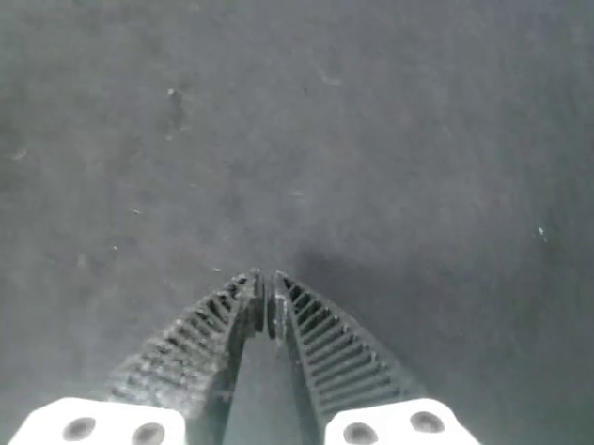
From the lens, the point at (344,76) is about 13.8cm away.
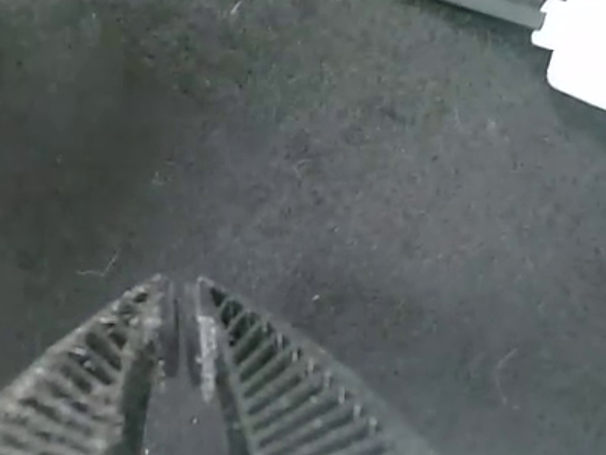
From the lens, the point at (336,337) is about 17.4cm away.
